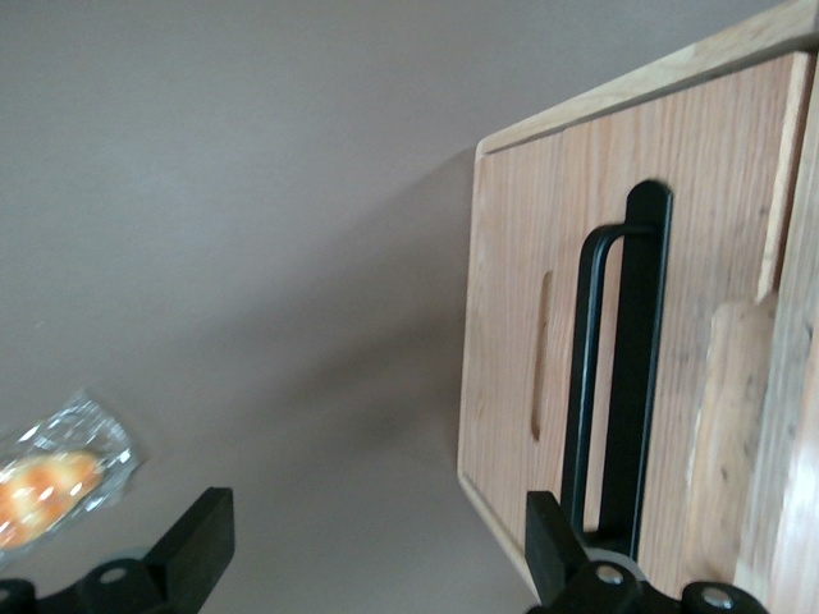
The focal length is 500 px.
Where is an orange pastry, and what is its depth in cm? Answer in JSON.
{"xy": [56, 481], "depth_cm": 38.6}
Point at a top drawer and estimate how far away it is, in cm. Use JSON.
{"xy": [698, 229], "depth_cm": 20.5}
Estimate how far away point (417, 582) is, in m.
0.503
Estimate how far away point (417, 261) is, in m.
0.455
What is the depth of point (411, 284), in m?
0.457
